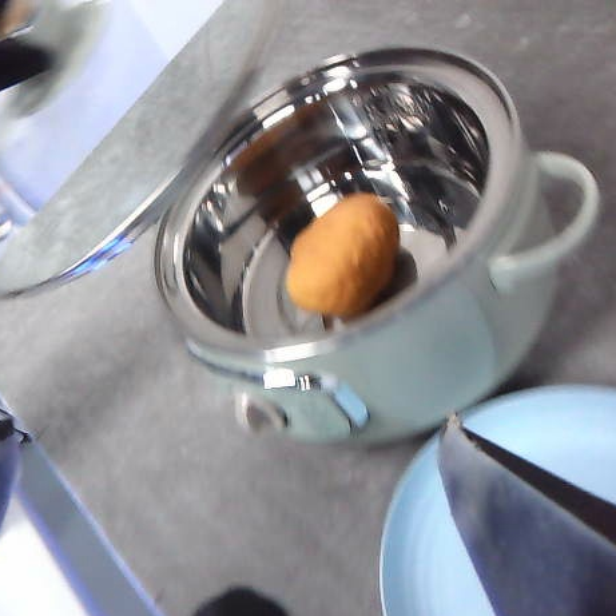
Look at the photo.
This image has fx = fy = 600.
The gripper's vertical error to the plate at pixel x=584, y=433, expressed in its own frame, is 11.2 cm down.
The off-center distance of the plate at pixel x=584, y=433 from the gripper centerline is 20.0 cm to the right.
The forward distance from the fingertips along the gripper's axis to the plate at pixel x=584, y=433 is 17.9 cm.
